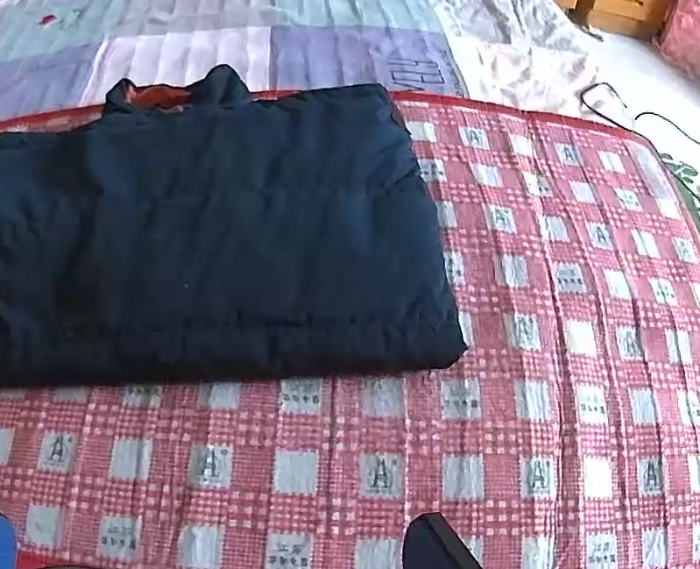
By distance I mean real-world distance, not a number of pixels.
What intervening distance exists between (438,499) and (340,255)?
0.258m

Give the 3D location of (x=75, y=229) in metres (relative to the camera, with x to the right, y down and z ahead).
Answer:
(-0.305, -0.070, 0.550)

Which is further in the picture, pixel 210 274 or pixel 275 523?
pixel 210 274

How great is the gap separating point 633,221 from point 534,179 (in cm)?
16.1

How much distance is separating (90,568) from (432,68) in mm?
851

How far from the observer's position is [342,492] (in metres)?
0.466

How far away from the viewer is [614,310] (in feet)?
1.995

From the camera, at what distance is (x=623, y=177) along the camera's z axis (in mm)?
754

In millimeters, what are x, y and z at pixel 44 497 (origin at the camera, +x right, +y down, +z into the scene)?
(-296, 208, 436)

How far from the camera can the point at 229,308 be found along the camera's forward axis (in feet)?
1.703

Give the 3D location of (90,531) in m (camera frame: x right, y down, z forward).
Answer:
(-0.238, 0.232, 0.424)

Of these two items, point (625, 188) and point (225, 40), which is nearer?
point (625, 188)

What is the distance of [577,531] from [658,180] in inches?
22.79

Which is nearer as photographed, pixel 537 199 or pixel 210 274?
pixel 210 274

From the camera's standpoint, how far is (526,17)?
1009 mm

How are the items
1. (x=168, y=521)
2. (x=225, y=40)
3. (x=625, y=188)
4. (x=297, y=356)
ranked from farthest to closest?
(x=225, y=40) → (x=625, y=188) → (x=297, y=356) → (x=168, y=521)

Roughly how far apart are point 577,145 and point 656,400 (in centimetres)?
40.7

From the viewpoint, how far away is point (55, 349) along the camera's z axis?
493 millimetres

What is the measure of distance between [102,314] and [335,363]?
24.3 centimetres

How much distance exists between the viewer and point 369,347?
1.694 ft

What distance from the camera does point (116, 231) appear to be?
0.545 meters

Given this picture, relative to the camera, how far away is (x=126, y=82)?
739 mm

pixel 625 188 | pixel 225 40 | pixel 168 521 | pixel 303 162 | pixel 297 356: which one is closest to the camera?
pixel 168 521
